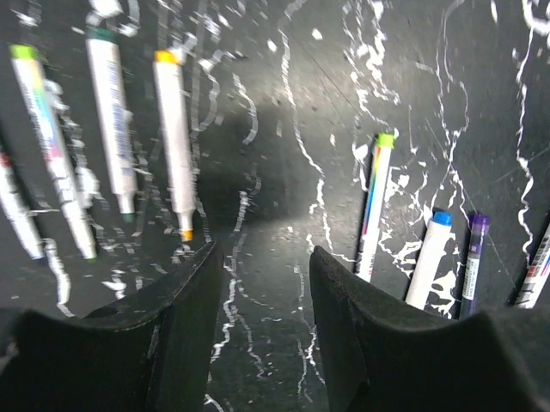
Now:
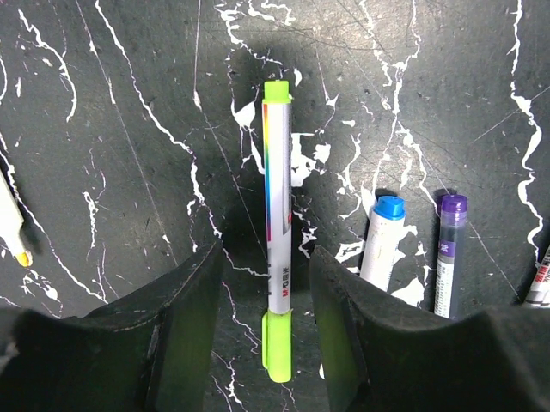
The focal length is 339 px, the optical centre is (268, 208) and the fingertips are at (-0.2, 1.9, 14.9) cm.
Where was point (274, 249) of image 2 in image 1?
[367, 241]
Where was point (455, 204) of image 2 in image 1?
[482, 219]
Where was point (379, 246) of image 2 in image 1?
[431, 245]
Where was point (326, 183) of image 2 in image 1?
[403, 200]
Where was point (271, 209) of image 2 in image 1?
[370, 214]
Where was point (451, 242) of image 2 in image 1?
[479, 244]
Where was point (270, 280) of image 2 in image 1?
[360, 262]
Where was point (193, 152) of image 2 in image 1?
[323, 172]
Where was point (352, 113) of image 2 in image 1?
[425, 158]
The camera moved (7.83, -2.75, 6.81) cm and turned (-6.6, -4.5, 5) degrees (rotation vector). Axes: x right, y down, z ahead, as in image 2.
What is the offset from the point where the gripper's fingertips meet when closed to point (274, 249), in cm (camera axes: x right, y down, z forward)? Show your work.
Match in image 1: (367, 241)
Lens distortion: small
Without the rotation = (367, 241) rotated by (6.6, 4.5, -5) degrees = (397, 192)
Parallax in x = 397 - 274 = 123 px
Pixels from centre = 397 - 268 = 129 px
Depth = (focal length * move right - pixels from centre * move ahead) / parallax = (339 * 7.83 - 129 * 6.81) / 123 = (2654.37 - 878.49) / 123 = 1775.88 / 123 = 14.4 cm
Right of the camera = (x - centre x) * depth / focal length = (274 - 268) * 14.4 / 339 = 0.3 cm
Down from the camera = (y - centre y) * depth / focal length = (249 - 208) * 14.4 / 339 = 1.7 cm
From the fingertips = (right, down, depth) - fingertips = (0.3, 1.7, 14.4) - (-0.2, 1.9, 14.9) = (0.5, -0.2, -0.5) cm
Would the fingertips close on that exact spot? yes
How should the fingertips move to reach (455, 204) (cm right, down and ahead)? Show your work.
Match in image 1: (482, 219)
Lens distortion: small
Without the rotation = (482, 219) rotated by (6.6, 4.5, -5) degrees = (521, 158)
Parallax in x = 521 - 455 = 66 px
Pixels from centre = 521 - 268 = 253 px
Depth = (focal length * move right - pixels from centre * move ahead) / parallax = (339 * 7.83 - 253 * 6.81) / 66 = (2654.37 - 1722.93) / 66 = 931.44 / 66 = 14.1 cm
Right of the camera = (x - centre x) * depth / focal length = (455 - 268) * 14.1 / 339 = 7.8 cm
Down from the camera = (y - centre y) * depth / focal length = (204 - 208) * 14.1 / 339 = -0.2 cm
From the fingertips = (right, down, depth) - fingertips = (7.8, -0.2, 14.1) - (-0.2, 1.9, 14.9) = (8.0, -2.1, -0.8) cm
Would the fingertips close on that exact spot? no
